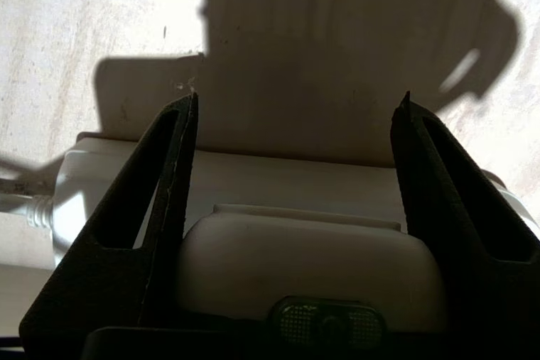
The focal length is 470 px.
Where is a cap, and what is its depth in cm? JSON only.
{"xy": [300, 270], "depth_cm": 7.5}
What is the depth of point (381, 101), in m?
0.166
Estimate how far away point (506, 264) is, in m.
0.075
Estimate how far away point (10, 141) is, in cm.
17.2
